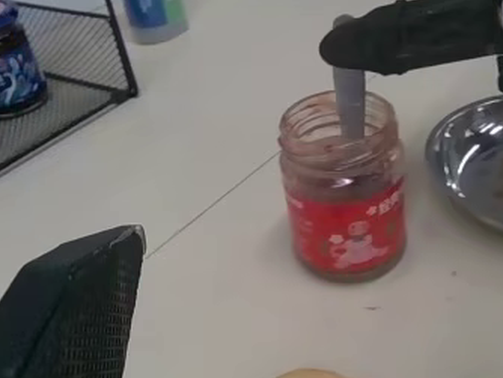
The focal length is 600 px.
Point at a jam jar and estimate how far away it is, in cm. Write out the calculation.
Pixel: (341, 182)
Endpoints: (285, 188), (402, 184)
Size in pixels = √((402 - 285)² + (188 - 184)²) = 117 px
Physical size ≈ 5.3 cm
Distance from the camera = focal length × physical size / size in pixels = 600 × 5.3 / 117 = 27.2 cm
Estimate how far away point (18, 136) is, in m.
0.456
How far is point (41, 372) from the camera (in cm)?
6.4
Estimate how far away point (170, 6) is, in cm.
57.9
